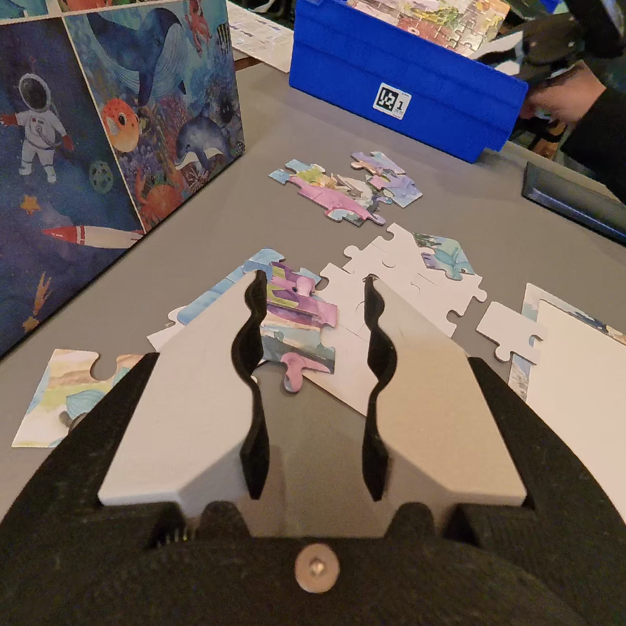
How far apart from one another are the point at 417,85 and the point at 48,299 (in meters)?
0.445

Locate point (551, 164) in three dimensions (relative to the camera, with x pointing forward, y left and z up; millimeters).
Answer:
(580, -379, 235)

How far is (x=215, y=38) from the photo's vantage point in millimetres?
269

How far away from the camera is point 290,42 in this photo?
0.612 m

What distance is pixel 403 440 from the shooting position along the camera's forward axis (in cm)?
7.2

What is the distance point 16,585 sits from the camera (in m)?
0.053

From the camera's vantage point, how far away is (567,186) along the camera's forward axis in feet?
1.648

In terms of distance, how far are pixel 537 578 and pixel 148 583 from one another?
53mm

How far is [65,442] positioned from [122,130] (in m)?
0.193

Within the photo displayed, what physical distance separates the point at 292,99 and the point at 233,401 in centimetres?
47.7

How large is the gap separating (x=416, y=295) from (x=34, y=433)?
0.235 m

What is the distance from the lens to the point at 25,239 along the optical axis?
0.168 m

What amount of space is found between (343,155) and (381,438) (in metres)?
0.378

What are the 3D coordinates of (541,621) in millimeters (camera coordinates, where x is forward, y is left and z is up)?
(45, -28, -37)

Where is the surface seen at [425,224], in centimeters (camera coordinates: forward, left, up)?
(35.1, -10.7, 8.3)

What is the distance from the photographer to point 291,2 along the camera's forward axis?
3.676 metres

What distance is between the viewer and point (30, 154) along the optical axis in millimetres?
165

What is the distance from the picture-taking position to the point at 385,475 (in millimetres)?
73
